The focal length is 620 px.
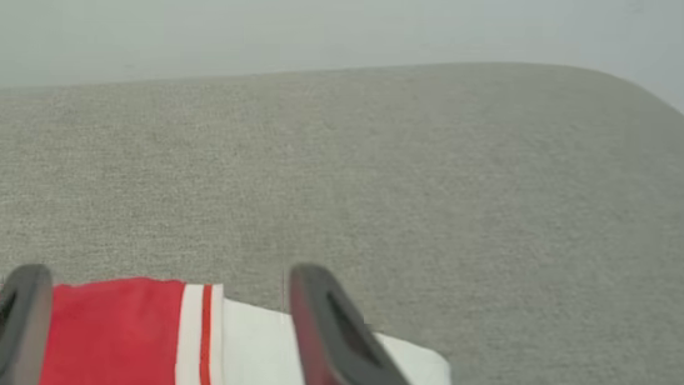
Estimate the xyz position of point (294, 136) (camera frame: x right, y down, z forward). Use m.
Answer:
(-0.027, -0.032, 0.355)

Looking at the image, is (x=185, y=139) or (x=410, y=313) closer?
(x=410, y=313)

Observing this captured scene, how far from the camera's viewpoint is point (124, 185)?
11.65 inches

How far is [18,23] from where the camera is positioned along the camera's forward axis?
19.91 inches

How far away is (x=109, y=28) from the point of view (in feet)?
1.747

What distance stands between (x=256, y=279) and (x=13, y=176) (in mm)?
147

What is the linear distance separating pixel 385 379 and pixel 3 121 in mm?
341

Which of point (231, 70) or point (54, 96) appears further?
point (231, 70)

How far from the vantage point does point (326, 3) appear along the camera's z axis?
22.80 inches

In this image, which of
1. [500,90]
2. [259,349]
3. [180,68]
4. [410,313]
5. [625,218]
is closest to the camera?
[259,349]

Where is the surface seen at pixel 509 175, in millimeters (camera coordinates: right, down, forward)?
(82, -8, 348)

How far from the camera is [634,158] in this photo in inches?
15.12

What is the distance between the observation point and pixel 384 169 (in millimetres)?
338

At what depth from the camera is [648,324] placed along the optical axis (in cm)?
27.7

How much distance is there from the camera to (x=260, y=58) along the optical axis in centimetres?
59.1

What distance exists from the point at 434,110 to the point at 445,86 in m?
0.044

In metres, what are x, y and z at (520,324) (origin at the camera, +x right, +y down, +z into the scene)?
(0.068, 0.052, 0.263)

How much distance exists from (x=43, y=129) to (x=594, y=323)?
294mm

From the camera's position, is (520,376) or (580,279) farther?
(580,279)

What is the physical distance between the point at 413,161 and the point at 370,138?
1.22 inches

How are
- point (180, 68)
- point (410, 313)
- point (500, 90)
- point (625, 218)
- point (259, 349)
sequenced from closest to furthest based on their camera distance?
point (259, 349)
point (410, 313)
point (625, 218)
point (500, 90)
point (180, 68)

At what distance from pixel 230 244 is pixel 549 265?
0.137 meters

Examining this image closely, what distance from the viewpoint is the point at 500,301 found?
271 millimetres
